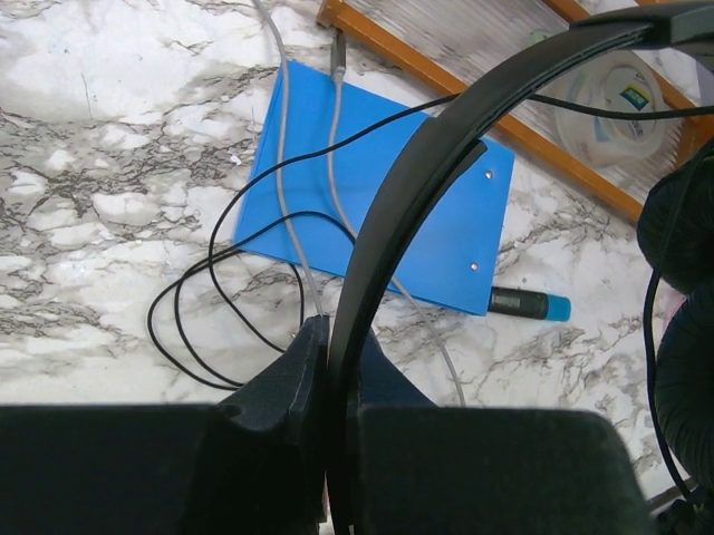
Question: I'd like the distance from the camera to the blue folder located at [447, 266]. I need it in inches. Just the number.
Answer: 15.0

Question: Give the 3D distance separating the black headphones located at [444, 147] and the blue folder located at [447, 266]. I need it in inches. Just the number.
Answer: 12.0

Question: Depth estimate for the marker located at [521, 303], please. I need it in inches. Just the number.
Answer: 16.5

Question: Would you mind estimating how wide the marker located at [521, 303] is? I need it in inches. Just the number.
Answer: 1.0

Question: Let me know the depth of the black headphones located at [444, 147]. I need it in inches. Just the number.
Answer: 3.2

